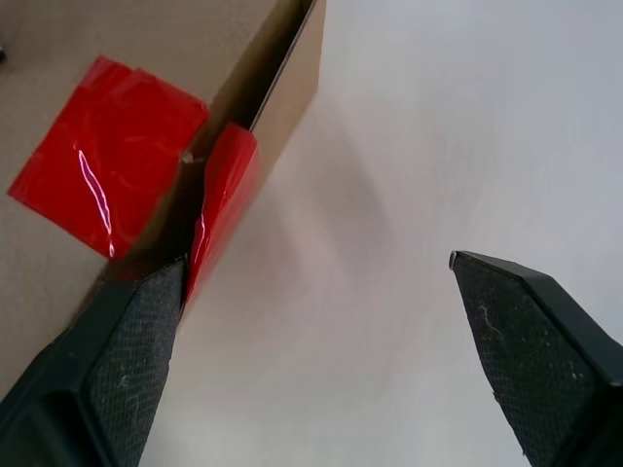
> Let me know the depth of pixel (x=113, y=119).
around 93mm
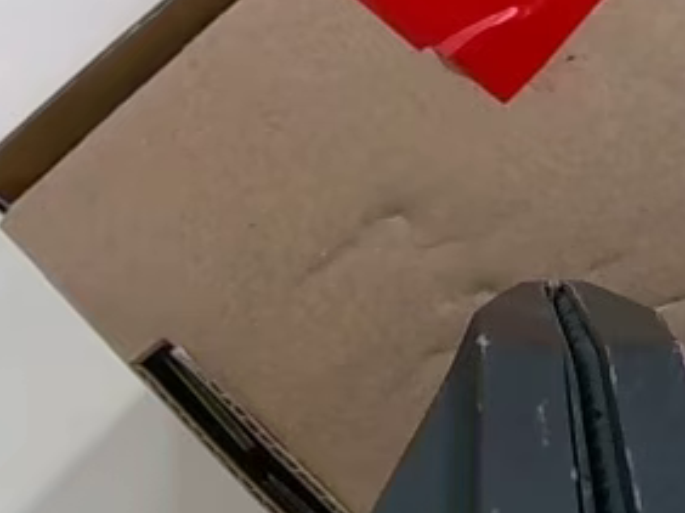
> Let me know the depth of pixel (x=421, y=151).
around 110mm
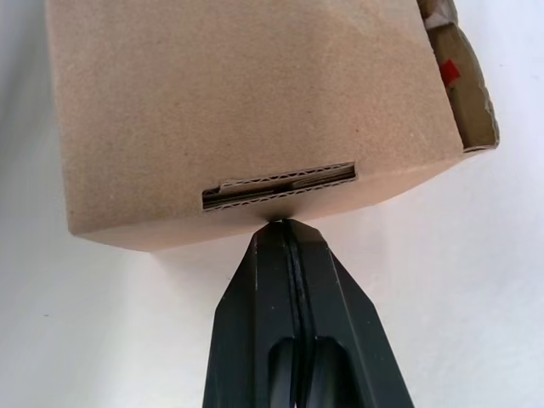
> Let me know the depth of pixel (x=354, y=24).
around 75mm
